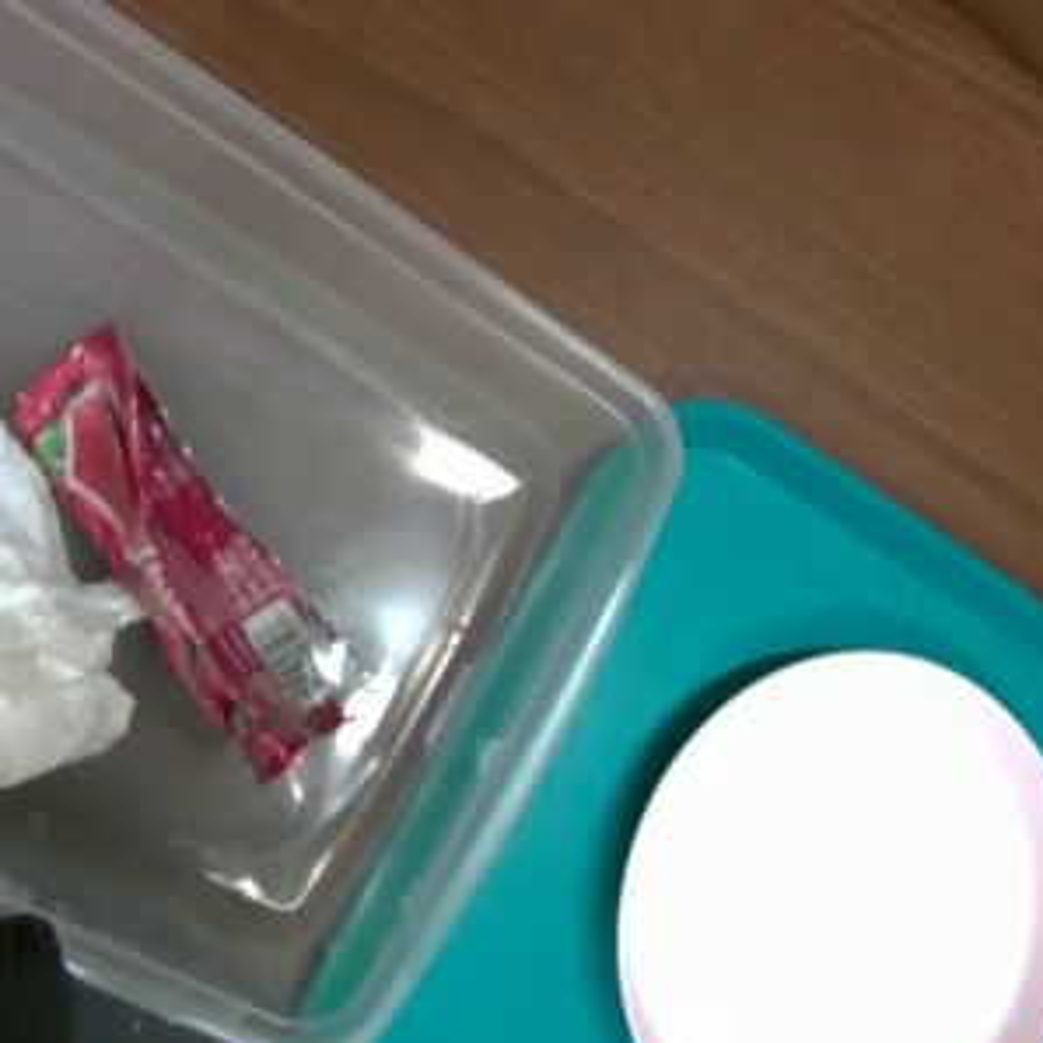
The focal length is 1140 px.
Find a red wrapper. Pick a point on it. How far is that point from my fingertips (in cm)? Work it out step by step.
Where the fingertips would meet: at (611, 980), depth ≈ 9.5 cm
Red wrapper: at (253, 649), depth ≈ 32.1 cm
Ahead = object depth − fingertip depth = 32.1 − 9.5 = 22.6 cm
Right of the fingertips ≈ -10.3 cm
Down from the fingertips ≈ -1.4 cm
Total distance = √(ahead² + right² + down²) = √(22.6² + (-10.3)² + (-1.4)²) = 24.9 cm
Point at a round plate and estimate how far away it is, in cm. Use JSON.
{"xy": [852, 876], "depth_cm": 41.6}
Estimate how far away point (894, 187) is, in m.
0.45
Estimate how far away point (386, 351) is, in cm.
36.7
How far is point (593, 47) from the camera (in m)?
0.41
